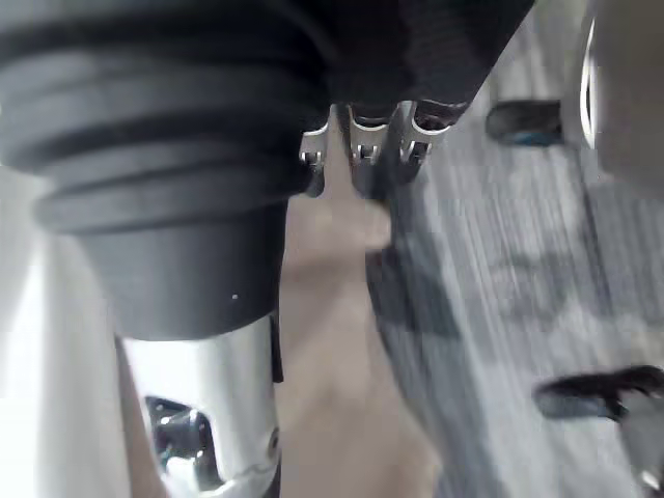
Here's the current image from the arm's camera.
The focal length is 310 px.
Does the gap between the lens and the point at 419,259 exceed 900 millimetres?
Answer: No.
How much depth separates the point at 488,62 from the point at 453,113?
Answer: Around 26 millimetres.
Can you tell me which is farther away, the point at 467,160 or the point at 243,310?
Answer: The point at 467,160.
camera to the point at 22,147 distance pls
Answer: Around 48 millimetres.
